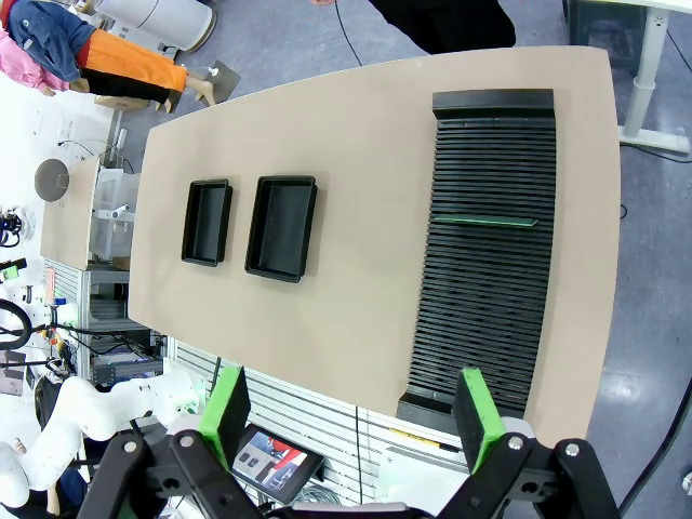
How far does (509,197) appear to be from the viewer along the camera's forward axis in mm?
484

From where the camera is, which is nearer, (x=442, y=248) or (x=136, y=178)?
(x=442, y=248)

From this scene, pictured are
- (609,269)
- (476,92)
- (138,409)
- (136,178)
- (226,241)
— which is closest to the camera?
(609,269)

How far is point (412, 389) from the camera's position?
21.56 inches

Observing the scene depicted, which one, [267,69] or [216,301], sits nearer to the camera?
[216,301]

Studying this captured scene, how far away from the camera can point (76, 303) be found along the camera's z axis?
1731 mm

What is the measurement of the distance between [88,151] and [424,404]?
3764 millimetres

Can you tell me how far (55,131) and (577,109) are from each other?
12.508ft

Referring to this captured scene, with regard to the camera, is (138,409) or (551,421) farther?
(138,409)

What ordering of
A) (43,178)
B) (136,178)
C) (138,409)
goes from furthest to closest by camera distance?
(136,178) > (43,178) > (138,409)

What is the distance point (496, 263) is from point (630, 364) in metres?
1.030

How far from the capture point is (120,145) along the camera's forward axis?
3117mm

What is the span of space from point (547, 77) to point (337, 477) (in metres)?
0.884

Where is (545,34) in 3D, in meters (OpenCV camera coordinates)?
(0.813, -0.960, 1.214)

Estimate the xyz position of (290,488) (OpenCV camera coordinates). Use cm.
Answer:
(-12.0, 47.7, 75.2)

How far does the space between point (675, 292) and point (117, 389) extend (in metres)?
1.753

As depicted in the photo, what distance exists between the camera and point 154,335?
91.10 inches

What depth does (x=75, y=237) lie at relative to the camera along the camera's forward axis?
1757mm

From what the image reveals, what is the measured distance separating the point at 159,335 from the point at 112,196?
3.086 feet

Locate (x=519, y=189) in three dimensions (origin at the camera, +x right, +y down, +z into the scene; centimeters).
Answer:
(23.4, -10.8, 47.6)

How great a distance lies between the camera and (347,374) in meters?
0.639

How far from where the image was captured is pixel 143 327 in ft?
6.747

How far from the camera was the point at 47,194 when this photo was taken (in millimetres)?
1718
